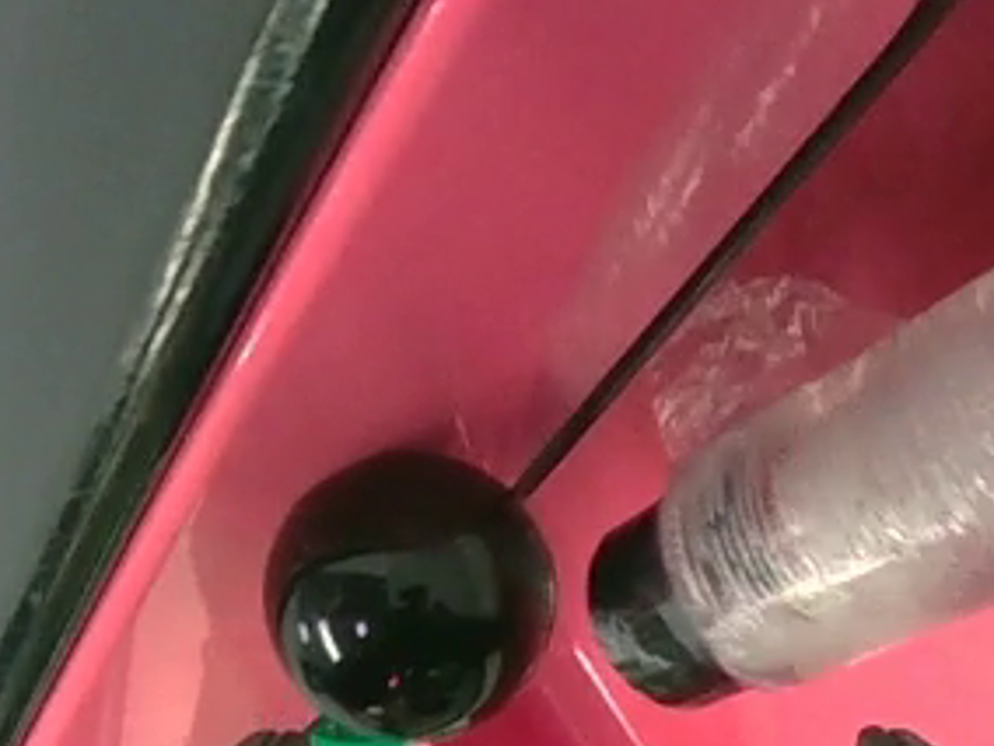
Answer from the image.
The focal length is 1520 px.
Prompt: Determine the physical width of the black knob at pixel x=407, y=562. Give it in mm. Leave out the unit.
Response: 29

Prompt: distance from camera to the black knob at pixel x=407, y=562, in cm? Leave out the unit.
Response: 15.2

